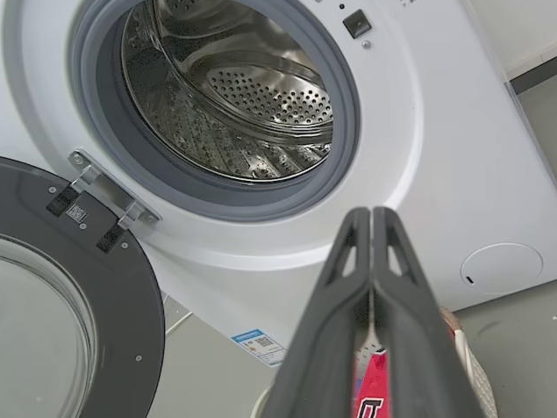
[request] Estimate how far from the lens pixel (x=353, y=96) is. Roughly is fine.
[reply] About 48 centimeters.
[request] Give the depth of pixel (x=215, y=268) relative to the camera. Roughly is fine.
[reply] About 70 centimeters.
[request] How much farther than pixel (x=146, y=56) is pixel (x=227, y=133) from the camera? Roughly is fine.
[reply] About 13 centimeters.
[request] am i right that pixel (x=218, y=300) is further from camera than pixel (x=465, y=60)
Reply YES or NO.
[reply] YES.
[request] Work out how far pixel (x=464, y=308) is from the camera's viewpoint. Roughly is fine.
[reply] About 68 centimeters.
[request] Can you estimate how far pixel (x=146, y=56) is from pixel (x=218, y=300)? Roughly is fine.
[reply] About 45 centimeters.
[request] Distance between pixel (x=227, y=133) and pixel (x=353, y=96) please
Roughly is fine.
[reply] About 51 centimeters.
